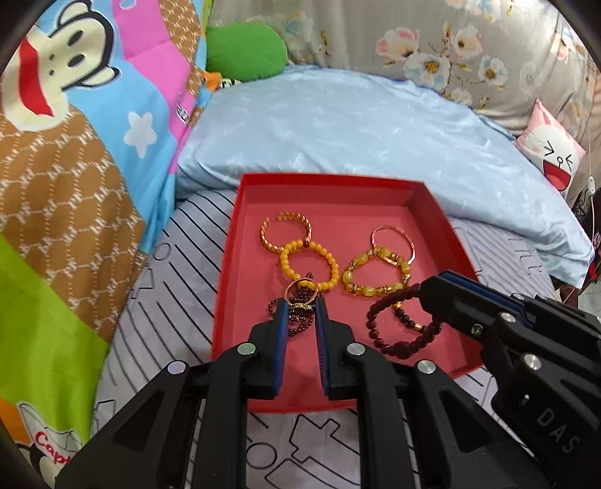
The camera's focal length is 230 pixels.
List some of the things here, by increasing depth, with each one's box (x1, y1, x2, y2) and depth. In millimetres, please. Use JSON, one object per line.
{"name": "dark bead necklace", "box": [267, 272, 314, 337], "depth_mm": 197}
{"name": "gold bangle", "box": [280, 240, 340, 292], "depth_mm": 236}
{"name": "gold bangle", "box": [341, 247, 411, 297], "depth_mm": 248}
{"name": "gold bangle", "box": [260, 212, 312, 254], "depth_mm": 277}
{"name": "red box", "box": [212, 173, 481, 412], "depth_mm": 293}

